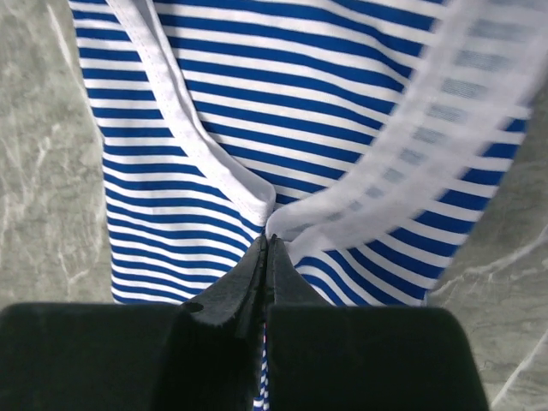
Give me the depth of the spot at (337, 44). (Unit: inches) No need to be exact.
Estimated at 5 inches.
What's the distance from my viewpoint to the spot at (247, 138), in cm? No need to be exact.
It's 16 centimeters away.
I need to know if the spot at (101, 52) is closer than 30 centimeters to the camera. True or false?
True.
